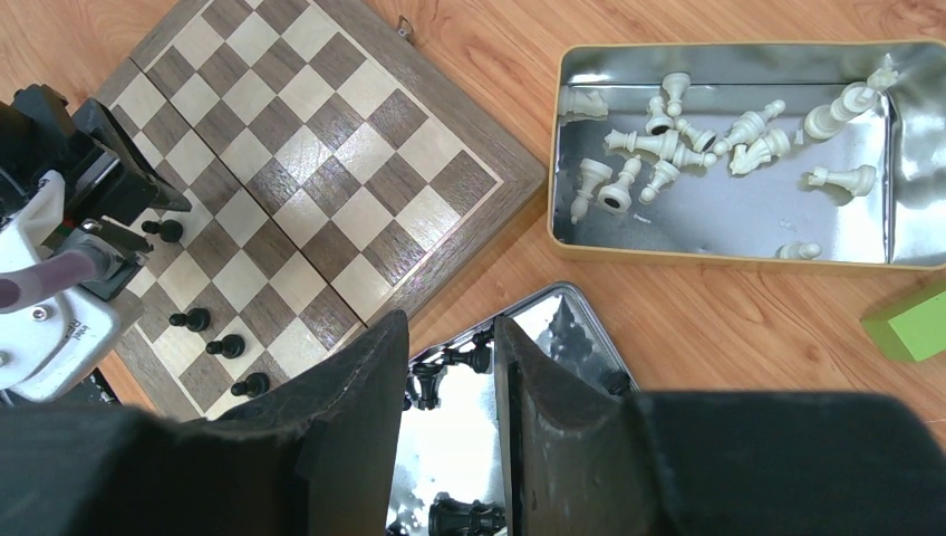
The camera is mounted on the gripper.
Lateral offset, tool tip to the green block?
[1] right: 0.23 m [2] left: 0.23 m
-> [1] right: 0.23 m
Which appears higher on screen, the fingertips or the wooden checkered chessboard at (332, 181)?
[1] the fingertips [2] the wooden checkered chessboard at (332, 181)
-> [2] the wooden checkered chessboard at (332, 181)
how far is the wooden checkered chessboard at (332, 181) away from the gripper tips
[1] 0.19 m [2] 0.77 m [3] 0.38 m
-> [1] 0.19 m
